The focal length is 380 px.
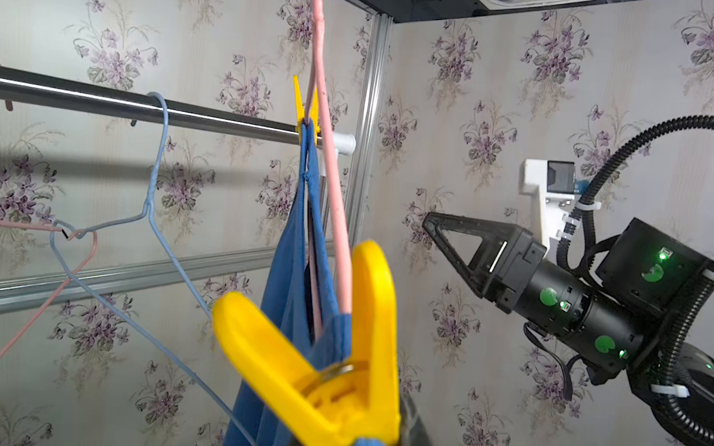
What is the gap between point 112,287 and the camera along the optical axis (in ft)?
1.943

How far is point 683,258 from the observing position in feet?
0.976

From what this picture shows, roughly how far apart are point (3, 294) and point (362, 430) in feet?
2.063

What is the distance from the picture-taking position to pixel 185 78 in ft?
2.114

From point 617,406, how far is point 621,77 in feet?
1.737

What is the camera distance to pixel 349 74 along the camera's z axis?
90.5 cm

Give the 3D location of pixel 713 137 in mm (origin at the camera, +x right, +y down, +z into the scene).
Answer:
(540, -122, 557)

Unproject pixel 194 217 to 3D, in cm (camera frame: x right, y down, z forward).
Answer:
(-30.7, -1.2, 71.5)

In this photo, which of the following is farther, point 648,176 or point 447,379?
point 447,379

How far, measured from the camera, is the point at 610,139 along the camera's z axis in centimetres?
64.3

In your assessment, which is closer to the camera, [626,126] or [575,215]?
[575,215]

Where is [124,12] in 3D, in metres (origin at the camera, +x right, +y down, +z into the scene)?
(-0.354, -0.301, 0.559)

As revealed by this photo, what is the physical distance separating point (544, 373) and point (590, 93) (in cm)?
49.7

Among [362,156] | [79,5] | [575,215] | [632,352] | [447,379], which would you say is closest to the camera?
[632,352]

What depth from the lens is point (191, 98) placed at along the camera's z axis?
2.166ft

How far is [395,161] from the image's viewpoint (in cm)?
93.5

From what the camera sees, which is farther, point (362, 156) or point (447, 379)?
point (362, 156)

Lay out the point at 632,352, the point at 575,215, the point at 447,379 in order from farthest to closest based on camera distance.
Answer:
the point at 447,379 → the point at 575,215 → the point at 632,352

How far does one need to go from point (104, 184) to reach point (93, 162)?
0.118 ft

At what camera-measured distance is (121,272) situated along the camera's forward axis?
0.603 metres

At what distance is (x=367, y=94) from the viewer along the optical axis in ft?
3.088

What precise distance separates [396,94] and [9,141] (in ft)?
2.398

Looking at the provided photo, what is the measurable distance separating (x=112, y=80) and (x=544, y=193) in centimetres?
62.0
